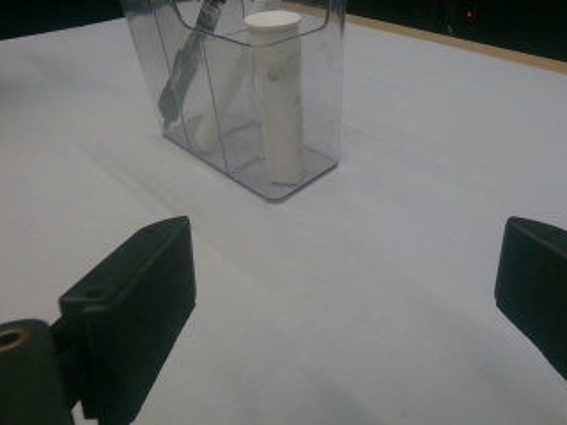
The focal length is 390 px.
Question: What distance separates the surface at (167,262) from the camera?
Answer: 3.1 inches

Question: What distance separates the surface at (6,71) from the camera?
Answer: 16.0 inches

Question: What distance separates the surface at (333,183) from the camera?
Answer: 9.1 inches

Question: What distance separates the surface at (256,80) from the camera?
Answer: 6.8 inches

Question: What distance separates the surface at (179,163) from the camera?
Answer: 10.1 inches

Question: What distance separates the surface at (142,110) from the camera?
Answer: 12.7 inches

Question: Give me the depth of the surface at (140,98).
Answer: 13.4 inches

